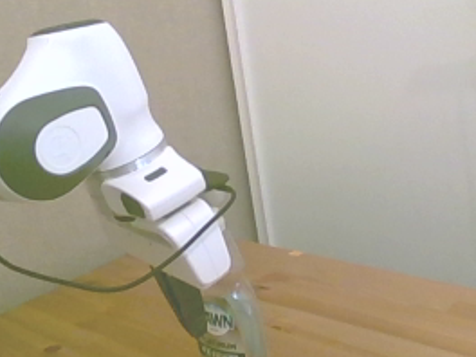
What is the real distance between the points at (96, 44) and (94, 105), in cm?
5.8
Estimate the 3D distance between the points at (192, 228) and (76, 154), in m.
0.120
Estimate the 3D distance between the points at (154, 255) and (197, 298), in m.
0.071
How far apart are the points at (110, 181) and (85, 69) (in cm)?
10.6
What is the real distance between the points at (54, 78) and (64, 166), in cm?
7.5
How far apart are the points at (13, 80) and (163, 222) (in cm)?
17.3
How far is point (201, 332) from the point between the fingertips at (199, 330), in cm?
1.3
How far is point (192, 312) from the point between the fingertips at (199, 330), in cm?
3.9
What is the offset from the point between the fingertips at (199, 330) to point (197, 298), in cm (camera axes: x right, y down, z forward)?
0.2, -4.1, -2.9
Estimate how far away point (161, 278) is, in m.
0.742
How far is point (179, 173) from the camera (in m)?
0.644
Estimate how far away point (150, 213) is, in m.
0.615
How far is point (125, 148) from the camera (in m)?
0.640
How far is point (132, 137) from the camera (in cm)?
64.3
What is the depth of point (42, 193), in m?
0.569
